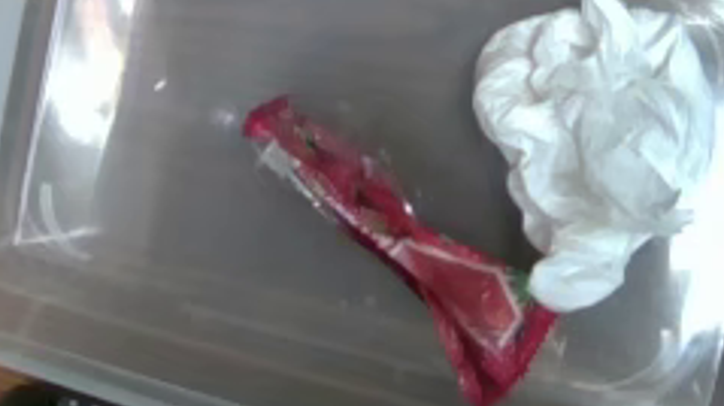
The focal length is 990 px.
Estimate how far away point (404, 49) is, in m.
0.393
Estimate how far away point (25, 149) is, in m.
0.430
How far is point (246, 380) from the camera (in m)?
0.387
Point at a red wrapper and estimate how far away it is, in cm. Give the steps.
Location: (492, 325)
Edges: (308, 119), (524, 373)
Apparent size = √((524 - 308)² + (373 - 119)²) = 333 px
Physical size ≈ 12.1 cm
Depth = focal length × physical size / apparent size = 990 × 12.1 / 333 = 36.0 cm
